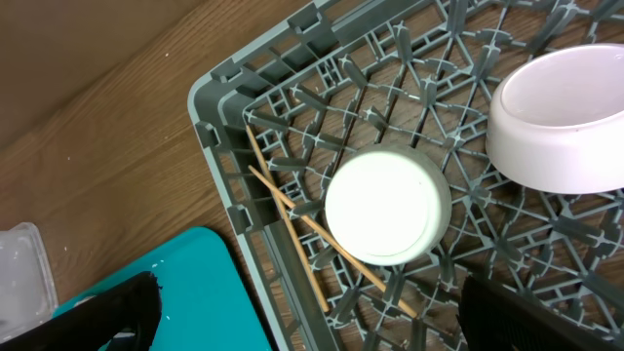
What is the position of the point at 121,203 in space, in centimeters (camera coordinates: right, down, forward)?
(-30.6, 4.7, 51.2)

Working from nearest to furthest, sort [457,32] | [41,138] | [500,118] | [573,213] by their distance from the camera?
1. [500,118]
2. [573,213]
3. [457,32]
4. [41,138]

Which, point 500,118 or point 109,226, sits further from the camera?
point 109,226

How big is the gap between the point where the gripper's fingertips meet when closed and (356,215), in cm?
17.8

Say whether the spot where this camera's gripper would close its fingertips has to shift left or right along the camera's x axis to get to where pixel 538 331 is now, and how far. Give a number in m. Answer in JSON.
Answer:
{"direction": "right", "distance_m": 0.047}

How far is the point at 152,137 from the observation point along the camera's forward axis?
0.488 m

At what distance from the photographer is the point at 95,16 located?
0.410 m

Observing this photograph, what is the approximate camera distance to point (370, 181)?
26.5 centimetres

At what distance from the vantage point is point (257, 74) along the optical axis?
1.140 feet

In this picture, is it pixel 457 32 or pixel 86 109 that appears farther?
pixel 86 109

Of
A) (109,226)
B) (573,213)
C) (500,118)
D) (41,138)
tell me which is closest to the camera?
(500,118)

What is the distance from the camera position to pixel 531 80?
0.231 m

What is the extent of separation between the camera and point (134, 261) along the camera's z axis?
48.4cm

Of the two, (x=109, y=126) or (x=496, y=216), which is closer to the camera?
(x=496, y=216)

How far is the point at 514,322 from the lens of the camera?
2.78 inches

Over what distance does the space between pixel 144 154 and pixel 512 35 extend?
1.657ft

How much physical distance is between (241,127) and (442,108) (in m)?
0.234

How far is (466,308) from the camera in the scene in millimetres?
93

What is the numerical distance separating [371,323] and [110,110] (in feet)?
1.684

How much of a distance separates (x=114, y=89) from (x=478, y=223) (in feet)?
1.850

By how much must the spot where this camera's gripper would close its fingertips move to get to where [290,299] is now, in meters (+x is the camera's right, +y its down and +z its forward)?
(-0.020, 0.096, 0.233)

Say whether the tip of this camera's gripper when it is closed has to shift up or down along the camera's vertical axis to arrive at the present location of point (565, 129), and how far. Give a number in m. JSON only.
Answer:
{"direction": "up", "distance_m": 0.063}

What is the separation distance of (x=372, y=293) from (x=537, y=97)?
0.811ft

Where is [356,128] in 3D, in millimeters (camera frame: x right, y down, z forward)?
(55, -53, 368)

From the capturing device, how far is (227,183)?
32.3 cm

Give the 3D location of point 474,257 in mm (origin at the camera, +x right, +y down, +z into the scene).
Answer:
(167, 85, 319)
